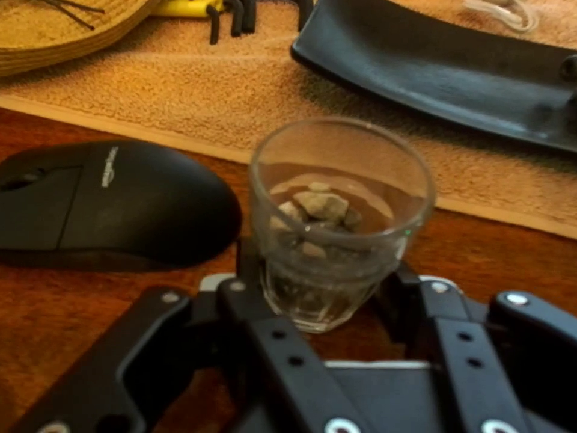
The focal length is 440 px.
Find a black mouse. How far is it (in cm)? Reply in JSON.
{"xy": [115, 205], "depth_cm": 15.9}
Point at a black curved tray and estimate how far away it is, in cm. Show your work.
Location: (476, 77)
Edge pixels: (303, 29), (567, 101)
Size in the image = √((567 - 303)² + (101 - 29)²) = 274 px
Actual size ≈ 15.0 cm
Distance from the camera = focal length · actual size / size in the image = 440 · 15.0 / 274 = 24.1 cm
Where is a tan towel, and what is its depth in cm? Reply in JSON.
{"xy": [180, 92], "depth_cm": 24.6}
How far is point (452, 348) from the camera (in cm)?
9.3
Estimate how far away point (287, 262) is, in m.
0.130
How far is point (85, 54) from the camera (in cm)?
24.8
